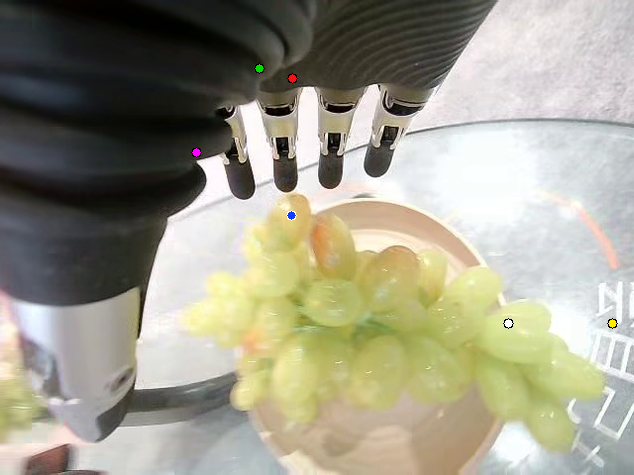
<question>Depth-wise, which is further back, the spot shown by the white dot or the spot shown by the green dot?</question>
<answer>Farther: the spot shown by the white dot</answer>
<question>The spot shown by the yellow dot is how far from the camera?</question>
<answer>Maybe 19.8 centimetres.</answer>
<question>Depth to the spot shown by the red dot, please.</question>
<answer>The spot shown by the red dot sits about 8.9 centimetres away.</answer>
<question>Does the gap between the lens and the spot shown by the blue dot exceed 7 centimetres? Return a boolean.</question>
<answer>True</answer>
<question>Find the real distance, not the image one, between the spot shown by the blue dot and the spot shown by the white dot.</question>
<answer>Just about 9.7 centimetres.</answer>
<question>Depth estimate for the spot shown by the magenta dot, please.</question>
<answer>Around 6.0 centimetres.</answer>
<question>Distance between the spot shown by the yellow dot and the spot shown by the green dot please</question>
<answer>My estimate is 25.9 centimetres.</answer>
